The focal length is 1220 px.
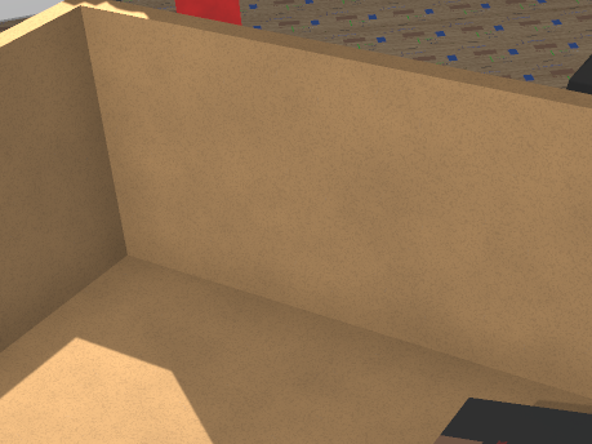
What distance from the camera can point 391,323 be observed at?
0.68 meters

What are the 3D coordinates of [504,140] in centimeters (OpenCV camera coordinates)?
(10.0, -3.9, 58.1)

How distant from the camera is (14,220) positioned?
692 mm

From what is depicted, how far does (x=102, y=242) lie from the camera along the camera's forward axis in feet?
2.50

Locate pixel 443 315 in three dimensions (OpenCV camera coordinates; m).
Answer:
(0.080, 0.051, 0.659)

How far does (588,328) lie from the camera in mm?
607

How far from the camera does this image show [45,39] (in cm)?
68.1

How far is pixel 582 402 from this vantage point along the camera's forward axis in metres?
0.63

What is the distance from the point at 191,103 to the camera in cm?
68.7

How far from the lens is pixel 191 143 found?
2.306 feet

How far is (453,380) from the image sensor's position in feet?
2.14

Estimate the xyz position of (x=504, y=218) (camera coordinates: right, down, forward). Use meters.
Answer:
(0.104, -0.002, 0.604)
